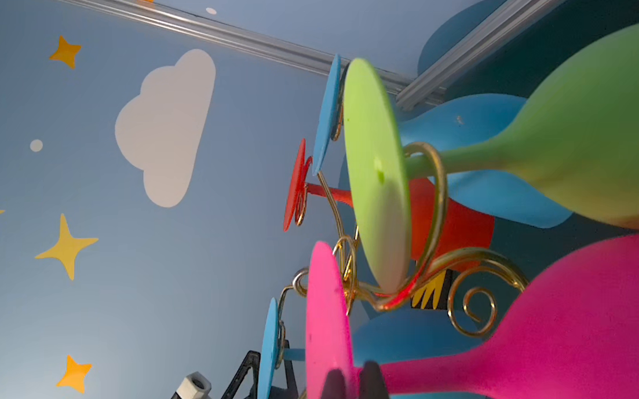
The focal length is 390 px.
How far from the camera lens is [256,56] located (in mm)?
839

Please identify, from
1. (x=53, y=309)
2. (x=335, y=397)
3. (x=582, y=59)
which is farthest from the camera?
(x=53, y=309)

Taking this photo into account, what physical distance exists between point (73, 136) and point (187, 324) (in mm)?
401

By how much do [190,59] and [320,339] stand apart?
819 mm

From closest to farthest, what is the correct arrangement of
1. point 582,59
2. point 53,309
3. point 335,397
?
point 335,397 → point 582,59 → point 53,309

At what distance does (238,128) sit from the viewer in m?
0.830

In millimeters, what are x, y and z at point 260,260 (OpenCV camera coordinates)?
(-116, 112, 825)

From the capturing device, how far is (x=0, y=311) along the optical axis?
741 millimetres

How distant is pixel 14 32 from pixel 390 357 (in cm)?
88.4

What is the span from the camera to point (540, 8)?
47.3 centimetres

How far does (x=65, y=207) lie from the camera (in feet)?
2.515

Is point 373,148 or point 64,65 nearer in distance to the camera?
point 373,148

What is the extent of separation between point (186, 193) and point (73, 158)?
0.212 metres

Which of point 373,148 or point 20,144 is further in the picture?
point 20,144

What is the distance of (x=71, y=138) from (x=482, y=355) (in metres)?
0.852

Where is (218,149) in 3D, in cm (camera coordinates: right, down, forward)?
(-20.7, -10.4, 82.1)

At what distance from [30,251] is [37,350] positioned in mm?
163

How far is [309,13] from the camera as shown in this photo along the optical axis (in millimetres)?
691

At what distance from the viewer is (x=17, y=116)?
0.758 metres

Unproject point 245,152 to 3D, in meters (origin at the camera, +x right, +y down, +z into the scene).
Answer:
(-0.151, -0.098, 0.830)

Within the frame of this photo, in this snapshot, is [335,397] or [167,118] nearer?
[335,397]

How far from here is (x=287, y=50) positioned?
0.829m

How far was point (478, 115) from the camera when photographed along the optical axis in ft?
0.782
